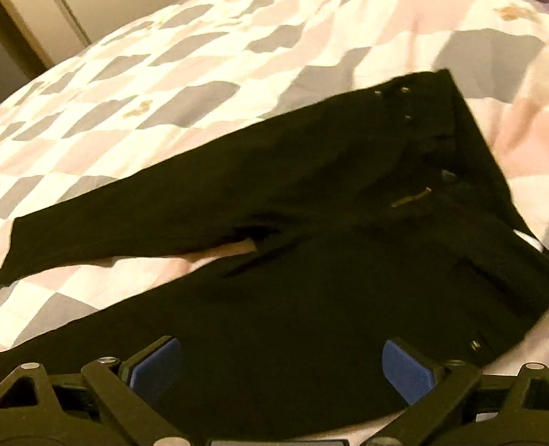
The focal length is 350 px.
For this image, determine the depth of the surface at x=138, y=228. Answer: 50.1 cm
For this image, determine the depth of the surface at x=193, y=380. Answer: 35.0 cm
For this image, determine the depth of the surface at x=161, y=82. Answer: 77.9 cm
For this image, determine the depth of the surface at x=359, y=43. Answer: 52.3 cm
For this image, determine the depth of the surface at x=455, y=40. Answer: 41.1 cm
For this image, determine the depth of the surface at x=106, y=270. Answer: 48.3 cm
